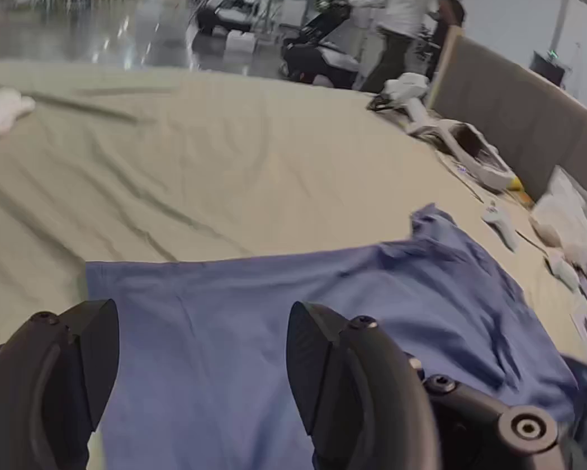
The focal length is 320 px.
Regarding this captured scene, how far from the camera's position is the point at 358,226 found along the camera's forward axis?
0.501 meters

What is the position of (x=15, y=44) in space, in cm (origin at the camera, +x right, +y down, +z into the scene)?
(-257.7, -175.8, 177.9)

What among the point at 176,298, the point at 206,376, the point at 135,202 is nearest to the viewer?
the point at 206,376

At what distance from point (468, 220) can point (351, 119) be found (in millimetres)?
429

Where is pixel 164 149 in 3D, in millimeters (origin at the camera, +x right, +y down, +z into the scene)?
(-211, -138, 476)

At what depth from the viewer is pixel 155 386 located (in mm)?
233

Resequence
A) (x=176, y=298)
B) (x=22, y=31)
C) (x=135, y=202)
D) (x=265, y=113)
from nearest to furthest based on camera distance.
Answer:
(x=176, y=298), (x=135, y=202), (x=265, y=113), (x=22, y=31)

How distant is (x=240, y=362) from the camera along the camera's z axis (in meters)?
0.280

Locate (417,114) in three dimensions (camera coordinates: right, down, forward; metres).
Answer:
(0.409, -0.353, 0.923)

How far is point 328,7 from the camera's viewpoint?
2264mm

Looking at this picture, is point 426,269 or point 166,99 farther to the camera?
point 166,99

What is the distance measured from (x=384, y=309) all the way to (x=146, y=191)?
0.349m

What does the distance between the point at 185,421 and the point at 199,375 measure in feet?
0.142

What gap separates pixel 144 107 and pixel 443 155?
827 millimetres

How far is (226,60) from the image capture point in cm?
257.6

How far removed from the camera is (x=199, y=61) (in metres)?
2.371

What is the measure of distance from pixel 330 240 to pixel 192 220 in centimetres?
19.3

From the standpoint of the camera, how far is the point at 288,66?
2.521m

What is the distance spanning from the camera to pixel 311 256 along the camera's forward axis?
410mm

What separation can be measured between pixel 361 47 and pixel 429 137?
9.869 feet

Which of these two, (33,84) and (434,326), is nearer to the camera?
(434,326)

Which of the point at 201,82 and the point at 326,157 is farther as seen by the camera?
the point at 201,82

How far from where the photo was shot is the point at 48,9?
297.8cm
